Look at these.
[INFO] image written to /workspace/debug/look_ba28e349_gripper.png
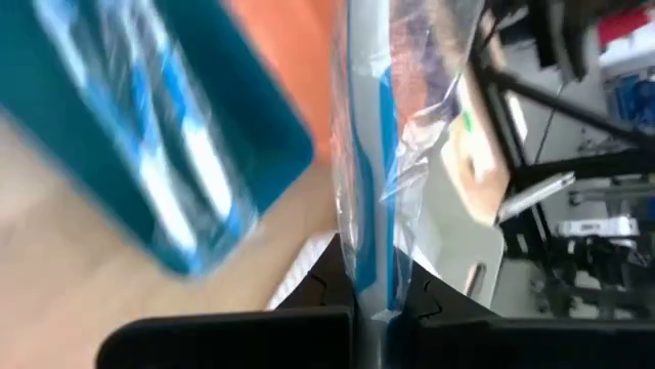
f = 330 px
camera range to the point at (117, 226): 0.20 metres
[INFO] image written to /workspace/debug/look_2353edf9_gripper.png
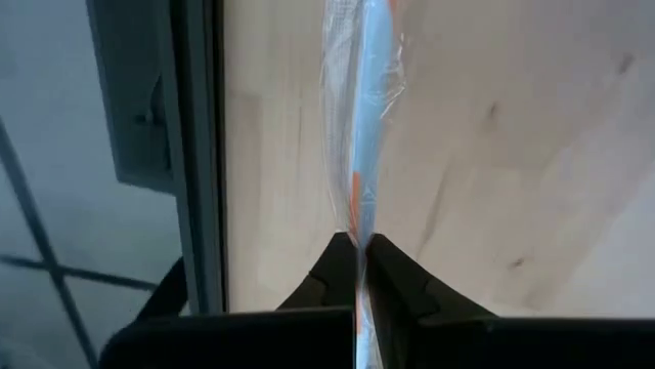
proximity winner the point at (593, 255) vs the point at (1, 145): the point at (593, 255)
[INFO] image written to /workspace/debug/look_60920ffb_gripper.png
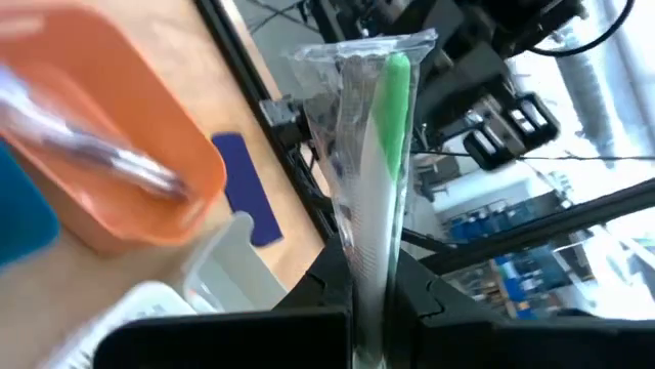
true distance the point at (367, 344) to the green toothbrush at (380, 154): 0.04 metres
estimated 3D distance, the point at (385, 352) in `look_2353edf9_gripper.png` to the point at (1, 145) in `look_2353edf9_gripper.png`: 1.55 metres
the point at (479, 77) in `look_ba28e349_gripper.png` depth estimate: 0.59 metres
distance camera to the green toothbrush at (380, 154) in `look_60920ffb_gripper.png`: 0.08 metres
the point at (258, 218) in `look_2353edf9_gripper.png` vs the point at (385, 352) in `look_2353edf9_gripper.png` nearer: the point at (385, 352) in `look_2353edf9_gripper.png`
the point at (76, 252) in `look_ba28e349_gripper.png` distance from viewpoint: 0.19 metres
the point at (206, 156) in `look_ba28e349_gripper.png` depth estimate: 0.18 metres
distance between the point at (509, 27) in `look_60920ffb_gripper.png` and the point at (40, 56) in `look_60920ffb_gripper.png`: 0.39 metres
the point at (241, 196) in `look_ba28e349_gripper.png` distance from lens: 0.19 metres
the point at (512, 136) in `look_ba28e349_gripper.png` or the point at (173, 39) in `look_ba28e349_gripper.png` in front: the point at (173, 39) in `look_ba28e349_gripper.png`
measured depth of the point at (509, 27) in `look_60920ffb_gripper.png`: 0.22 metres
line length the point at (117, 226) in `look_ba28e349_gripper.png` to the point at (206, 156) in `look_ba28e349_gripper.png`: 0.08 metres
